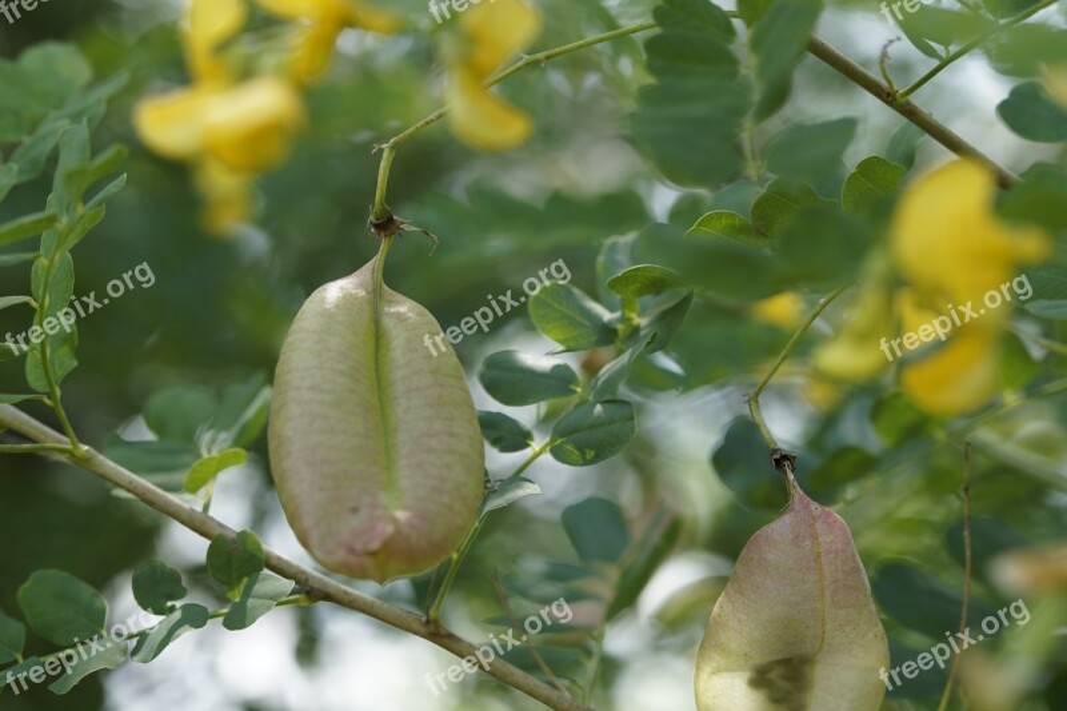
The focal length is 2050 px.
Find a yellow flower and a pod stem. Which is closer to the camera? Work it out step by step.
Yellow flower: at (954, 278), depth: about 27.7 cm
Pod stem: at (754, 396), depth: about 37.8 cm
Depths: 27.7 < 37.8
Answer: yellow flower
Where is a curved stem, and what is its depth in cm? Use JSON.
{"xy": [491, 82], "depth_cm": 34.0}
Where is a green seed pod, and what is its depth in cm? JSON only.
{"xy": [374, 432], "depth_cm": 34.0}
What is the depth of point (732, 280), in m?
0.300
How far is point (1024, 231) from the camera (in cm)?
28.5
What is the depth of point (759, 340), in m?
0.522
